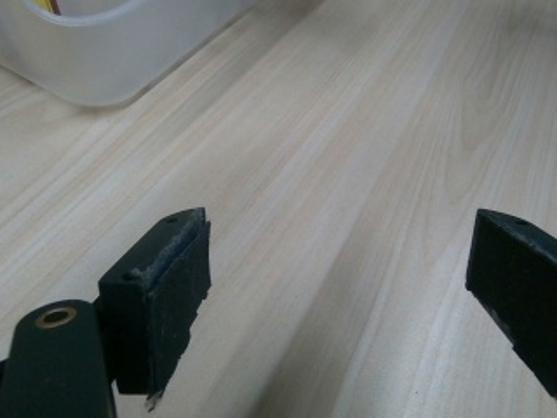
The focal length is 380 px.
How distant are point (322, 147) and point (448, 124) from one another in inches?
3.26

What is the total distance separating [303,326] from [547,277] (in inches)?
3.47

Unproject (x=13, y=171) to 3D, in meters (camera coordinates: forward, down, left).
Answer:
(0.159, -0.015, 0.107)

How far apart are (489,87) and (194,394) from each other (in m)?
0.249

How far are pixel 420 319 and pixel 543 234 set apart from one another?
80 mm

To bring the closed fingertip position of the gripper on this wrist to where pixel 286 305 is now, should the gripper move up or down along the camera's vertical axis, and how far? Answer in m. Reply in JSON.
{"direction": "down", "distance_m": 0.030}

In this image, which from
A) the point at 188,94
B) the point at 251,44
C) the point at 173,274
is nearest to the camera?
the point at 173,274

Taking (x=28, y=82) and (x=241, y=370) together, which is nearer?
(x=241, y=370)

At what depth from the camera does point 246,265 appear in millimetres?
150

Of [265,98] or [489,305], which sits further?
[265,98]

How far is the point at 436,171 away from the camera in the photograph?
192 mm

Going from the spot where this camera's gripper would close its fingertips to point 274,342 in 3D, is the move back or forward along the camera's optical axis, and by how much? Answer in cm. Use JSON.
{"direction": "forward", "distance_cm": 2.4}

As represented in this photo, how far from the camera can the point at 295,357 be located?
0.133 meters

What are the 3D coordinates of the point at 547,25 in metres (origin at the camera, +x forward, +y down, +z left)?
(0.302, -0.157, -0.229)

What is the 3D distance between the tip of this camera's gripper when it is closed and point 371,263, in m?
0.054

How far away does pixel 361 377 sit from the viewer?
5.21 inches

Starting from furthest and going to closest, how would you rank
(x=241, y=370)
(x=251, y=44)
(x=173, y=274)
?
(x=251, y=44) → (x=241, y=370) → (x=173, y=274)

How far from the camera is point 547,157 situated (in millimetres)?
212

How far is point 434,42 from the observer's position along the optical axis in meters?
0.260

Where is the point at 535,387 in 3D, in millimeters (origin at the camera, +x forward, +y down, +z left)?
(138, 69, -99)

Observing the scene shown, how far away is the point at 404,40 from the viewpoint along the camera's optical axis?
0.255m

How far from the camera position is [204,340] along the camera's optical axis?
0.436 ft

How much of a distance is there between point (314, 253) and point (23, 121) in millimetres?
141

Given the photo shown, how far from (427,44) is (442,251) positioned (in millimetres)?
165

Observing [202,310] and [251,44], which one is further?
[251,44]

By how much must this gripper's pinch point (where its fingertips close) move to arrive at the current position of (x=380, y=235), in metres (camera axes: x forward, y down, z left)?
(0.055, 0.006, -0.027)

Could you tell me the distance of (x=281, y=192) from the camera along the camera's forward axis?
0.562ft
